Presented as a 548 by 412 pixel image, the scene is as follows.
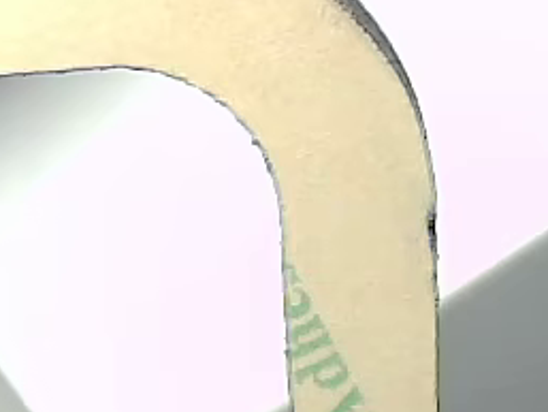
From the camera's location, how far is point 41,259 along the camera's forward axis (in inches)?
10.53

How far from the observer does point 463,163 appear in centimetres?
24.2

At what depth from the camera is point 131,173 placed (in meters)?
0.259

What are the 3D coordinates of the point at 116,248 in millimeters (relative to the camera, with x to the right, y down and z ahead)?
(-28, 7, 263)

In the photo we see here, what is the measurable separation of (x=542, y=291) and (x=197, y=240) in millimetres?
61

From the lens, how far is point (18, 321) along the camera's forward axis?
27.2 centimetres

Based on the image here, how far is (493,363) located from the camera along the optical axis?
0.817ft

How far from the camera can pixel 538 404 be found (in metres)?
0.248

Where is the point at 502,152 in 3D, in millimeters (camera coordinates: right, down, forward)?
(37, -9, 240)

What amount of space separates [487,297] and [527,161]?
0.025 metres

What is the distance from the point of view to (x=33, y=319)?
0.271 meters

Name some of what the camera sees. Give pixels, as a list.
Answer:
- beige strip [359,218]

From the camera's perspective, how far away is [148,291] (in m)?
0.263
